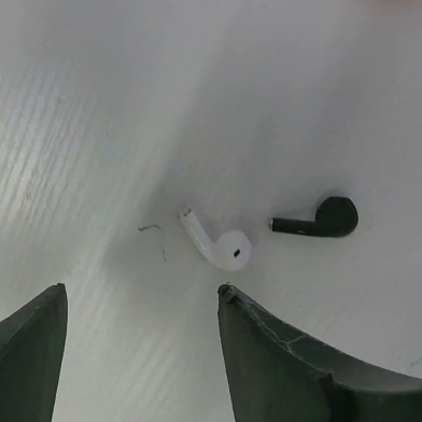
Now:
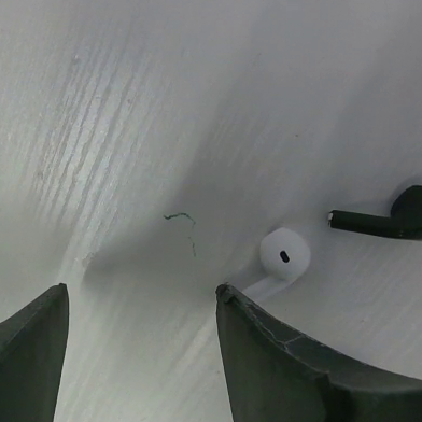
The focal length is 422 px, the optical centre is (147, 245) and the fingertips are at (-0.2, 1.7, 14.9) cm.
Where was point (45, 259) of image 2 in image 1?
[34, 271]
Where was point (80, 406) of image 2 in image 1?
[64, 403]
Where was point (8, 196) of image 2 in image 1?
out of view
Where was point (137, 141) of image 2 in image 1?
[114, 167]
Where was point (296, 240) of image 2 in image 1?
[243, 240]
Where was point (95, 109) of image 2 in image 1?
[78, 140]
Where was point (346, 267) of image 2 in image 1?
[283, 261]
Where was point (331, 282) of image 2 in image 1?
[272, 273]
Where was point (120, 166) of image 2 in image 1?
[99, 188]
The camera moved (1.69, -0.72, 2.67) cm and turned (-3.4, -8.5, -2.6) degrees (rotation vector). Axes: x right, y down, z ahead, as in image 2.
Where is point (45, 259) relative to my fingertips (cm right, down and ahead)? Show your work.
Match in image 1: (34, 271)
Lens distortion: small
Without the rotation = (34, 271) rotated by (3.4, 8.5, 2.6) degrees = (99, 242)
Parallax in x = 99 − 45 = 54 px
Pixels from centre = 99 − 147 = -48 px
Depth = (focal length × move right − pixels from centre × move ahead) ÷ parallax = (422 × 1.69 − (-48) × 2.67) ÷ 54 = (713.18 − (-128.16)) ÷ 54 = 841.34 ÷ 54 = 15.6 cm
Right of the camera = (x − centre x) × depth ÷ focal length = (45 − 147) × 15.6 ÷ 422 = -3.8 cm
Down from the camera = (y − centre y) × depth ÷ focal length = (259 − 245) × 15.6 ÷ 422 = 0.5 cm
From the fingertips = (right, down, depth) − fingertips = (-3.8, 0.5, 15.6) − (-0.2, 1.7, 14.9) = (-3.6, -1.2, 0.7) cm
Would closing now pinch that exact spot? maybe
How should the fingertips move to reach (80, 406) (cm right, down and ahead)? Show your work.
Match in image 1: (64, 403)
Lens distortion: small
Without the rotation = (64, 403) rotated by (3.4, 8.5, 2.6) degrees = (122, 370)
Parallax in x = 122 − 80 = 42 px
Pixels from centre = 122 − 147 = -25 px
Depth = (focal length × move right − pixels from centre × move ahead) ÷ parallax = (422 × 1.69 − (-25) × 2.67) ÷ 42 = (713.18 − (-66.75)) ÷ 42 = 779.93 ÷ 42 = 18.6 cm
Right of the camera = (x − centre x) × depth ÷ focal length = (80 − 147) × 18.6 ÷ 422 = -3.0 cm
Down from the camera = (y − centre y) × depth ÷ focal length = (406 − 245) × 18.6 ÷ 422 = 7.1 cm
From the fingertips = (right, down, depth) − fingertips = (-3.0, 7.1, 18.6) − (-0.2, 1.7, 14.9) = (-2.8, 5.4, 3.7) cm
Would closing now pinch that exact spot? no
